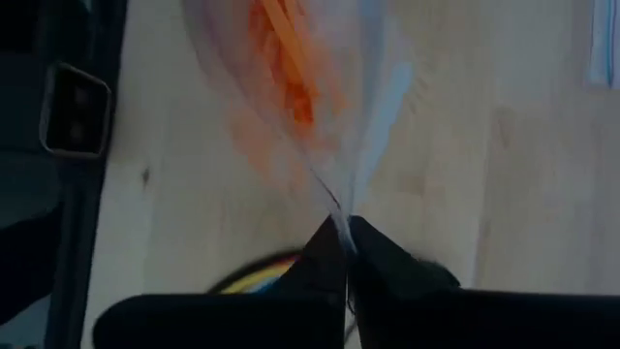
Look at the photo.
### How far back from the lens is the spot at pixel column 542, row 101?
0.221 m

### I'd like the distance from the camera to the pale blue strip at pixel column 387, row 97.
0.208 m

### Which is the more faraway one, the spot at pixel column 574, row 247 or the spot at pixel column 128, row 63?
The spot at pixel column 574, row 247

